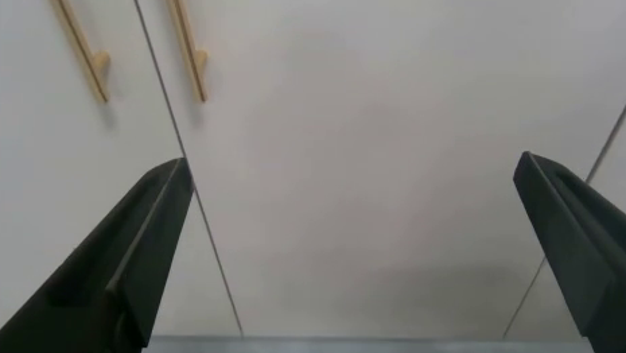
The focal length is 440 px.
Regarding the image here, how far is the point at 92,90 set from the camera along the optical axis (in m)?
0.319

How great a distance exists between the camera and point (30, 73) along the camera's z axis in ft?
1.017

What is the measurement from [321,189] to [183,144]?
12.2cm

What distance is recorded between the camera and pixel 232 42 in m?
0.292

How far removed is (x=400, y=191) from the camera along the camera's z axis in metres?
0.390

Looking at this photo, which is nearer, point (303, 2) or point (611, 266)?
point (611, 266)

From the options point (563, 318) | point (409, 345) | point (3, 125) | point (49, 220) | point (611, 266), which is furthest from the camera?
point (409, 345)

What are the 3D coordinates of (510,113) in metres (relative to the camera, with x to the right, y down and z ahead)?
(0.150, -0.047, 0.330)

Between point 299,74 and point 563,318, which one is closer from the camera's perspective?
point 299,74

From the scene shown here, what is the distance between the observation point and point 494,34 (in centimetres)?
28.5

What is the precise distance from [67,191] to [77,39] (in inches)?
6.40

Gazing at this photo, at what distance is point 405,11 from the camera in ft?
0.904

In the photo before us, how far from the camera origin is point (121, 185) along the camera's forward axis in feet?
1.279

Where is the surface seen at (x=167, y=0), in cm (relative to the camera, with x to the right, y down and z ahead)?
(-8.9, -10.7, 27.3)

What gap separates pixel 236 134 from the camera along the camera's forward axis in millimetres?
347

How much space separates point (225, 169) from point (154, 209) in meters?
0.272

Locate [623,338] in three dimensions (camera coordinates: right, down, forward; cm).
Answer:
(6.0, 3.1, 8.1)

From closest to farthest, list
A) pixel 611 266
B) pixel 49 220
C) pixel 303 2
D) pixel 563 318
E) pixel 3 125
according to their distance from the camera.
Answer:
pixel 611 266 → pixel 303 2 → pixel 3 125 → pixel 49 220 → pixel 563 318

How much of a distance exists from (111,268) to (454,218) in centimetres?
37.3

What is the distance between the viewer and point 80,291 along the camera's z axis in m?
0.084

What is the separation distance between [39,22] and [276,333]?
45.3 centimetres

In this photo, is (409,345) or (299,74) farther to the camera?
(409,345)

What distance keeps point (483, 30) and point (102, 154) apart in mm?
304
